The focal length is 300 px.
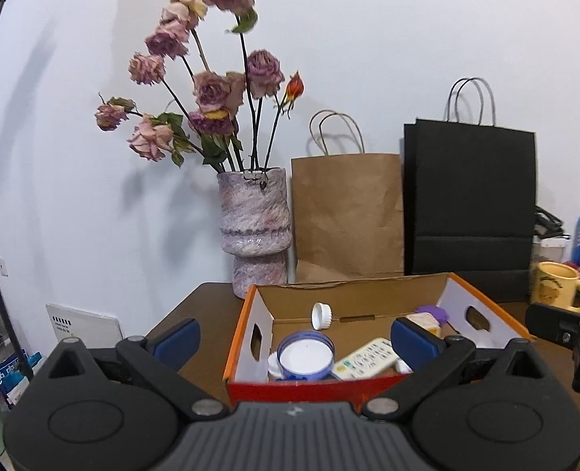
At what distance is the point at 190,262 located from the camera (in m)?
0.686

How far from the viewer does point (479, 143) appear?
0.422 metres

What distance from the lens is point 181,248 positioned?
681 millimetres

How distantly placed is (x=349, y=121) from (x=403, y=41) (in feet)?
0.721

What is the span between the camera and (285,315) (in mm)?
461

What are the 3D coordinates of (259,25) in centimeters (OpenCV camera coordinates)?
(-6.8, -45.6, 53.0)

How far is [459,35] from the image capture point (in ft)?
1.502

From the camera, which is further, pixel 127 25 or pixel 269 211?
pixel 127 25

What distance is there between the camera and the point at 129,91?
61.0 cm

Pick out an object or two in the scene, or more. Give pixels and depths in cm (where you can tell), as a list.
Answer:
- white remote (368, 359): 32.3 cm
- black paper bag (472, 204): 44.3 cm
- white bottle cap (322, 315): 42.5 cm
- blue-rimmed round lid (305, 356): 33.2 cm
- open cardboard box (254, 300)
- brown paper bag (348, 216): 53.0 cm

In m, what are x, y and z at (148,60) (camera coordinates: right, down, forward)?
(-0.245, -0.305, 0.410)

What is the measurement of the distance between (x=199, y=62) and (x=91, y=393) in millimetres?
683

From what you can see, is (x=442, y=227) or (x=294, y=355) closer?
(x=294, y=355)

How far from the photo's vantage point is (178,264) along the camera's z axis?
2.271 ft

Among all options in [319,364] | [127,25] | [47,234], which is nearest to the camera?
[319,364]

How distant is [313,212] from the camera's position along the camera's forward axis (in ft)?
1.823

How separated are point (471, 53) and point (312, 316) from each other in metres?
0.630

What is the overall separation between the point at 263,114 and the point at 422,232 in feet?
1.257
